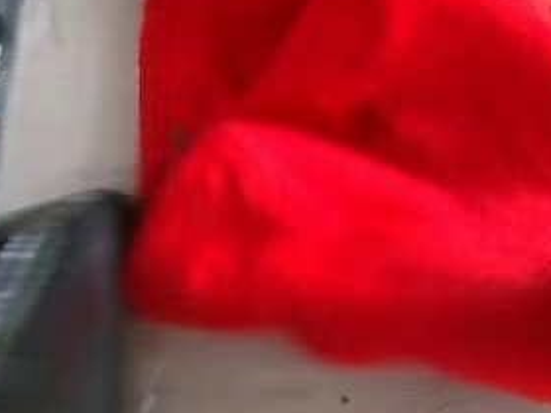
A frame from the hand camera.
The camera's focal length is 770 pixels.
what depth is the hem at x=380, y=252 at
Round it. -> 9 centimetres
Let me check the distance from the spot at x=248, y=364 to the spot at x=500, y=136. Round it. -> 4 centimetres
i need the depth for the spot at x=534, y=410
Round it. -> 10 centimetres
